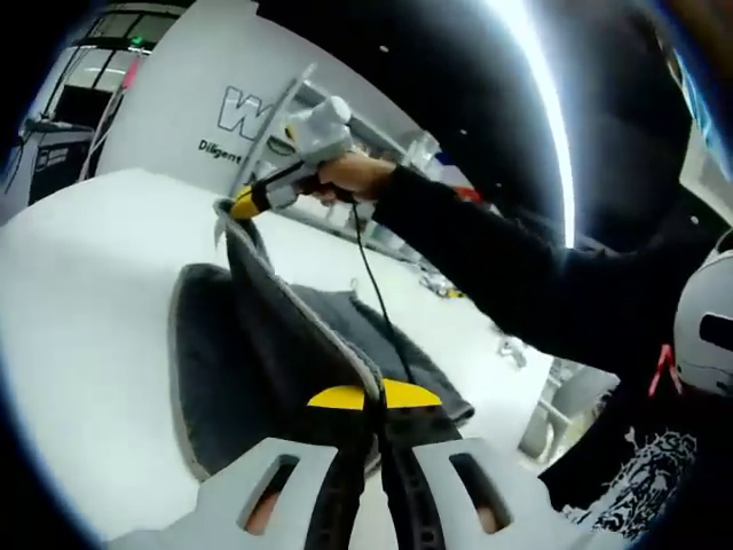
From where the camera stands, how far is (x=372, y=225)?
9.111 ft

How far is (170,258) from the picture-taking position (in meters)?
0.27

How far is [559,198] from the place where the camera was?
2996 millimetres

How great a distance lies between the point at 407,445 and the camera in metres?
0.06

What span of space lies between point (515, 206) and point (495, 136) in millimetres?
2363

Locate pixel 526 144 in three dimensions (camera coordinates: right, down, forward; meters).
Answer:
(2.019, -1.676, 2.335)

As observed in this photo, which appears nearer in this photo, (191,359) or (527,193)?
(191,359)

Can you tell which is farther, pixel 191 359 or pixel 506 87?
pixel 506 87

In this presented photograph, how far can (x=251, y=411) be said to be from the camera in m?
0.15

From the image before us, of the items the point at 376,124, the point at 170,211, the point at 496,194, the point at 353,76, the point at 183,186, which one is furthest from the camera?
the point at 496,194

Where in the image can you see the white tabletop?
(92,285)

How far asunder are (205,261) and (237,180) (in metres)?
2.40

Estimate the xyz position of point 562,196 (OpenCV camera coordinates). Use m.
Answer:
(3.114, -1.260, 2.859)

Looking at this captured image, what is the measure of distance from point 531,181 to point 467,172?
1353 millimetres

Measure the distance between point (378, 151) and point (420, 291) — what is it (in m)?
2.58

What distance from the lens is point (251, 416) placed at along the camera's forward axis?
14.6 centimetres

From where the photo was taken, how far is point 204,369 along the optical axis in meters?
0.16

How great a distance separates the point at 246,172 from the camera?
176.4 centimetres
